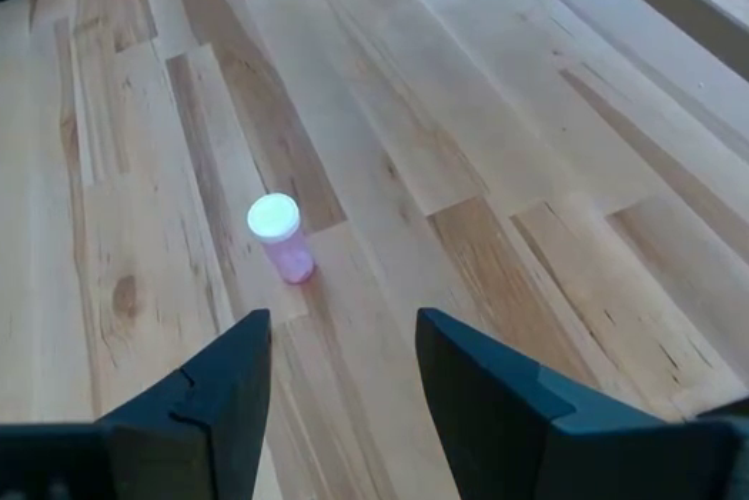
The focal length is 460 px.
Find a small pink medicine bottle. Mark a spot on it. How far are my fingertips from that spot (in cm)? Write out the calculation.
Where the fingertips would meet: pixel (350, 328), depth ≈ 10.9 cm
Small pink medicine bottle: pixel (274, 216), depth ≈ 23.5 cm
Ahead = object depth - fingertip depth = 23.5 - 10.9 = 12.6 cm
Right of the fingertips ≈ -2.7 cm
Down from the fingertips ≈ -3.6 cm
Total distance = √(ahead² + right² + down²) = √(12.6² + (-2.7)² + (-3.6)²) = 13.4 cm
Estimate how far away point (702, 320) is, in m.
0.230
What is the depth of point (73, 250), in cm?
32.8
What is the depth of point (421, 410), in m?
0.235
